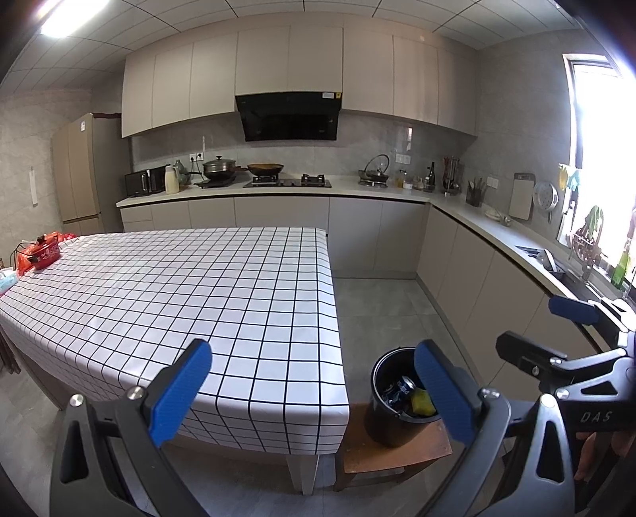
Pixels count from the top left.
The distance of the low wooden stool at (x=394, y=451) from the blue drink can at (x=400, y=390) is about 21.0 centimetres.
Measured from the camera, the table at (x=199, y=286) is 50.4 centimetres away.
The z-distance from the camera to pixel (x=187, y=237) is 76.8 centimetres.
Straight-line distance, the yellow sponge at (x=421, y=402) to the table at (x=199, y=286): 64.7 centimetres.
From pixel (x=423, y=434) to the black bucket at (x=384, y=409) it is 30.8 centimetres.
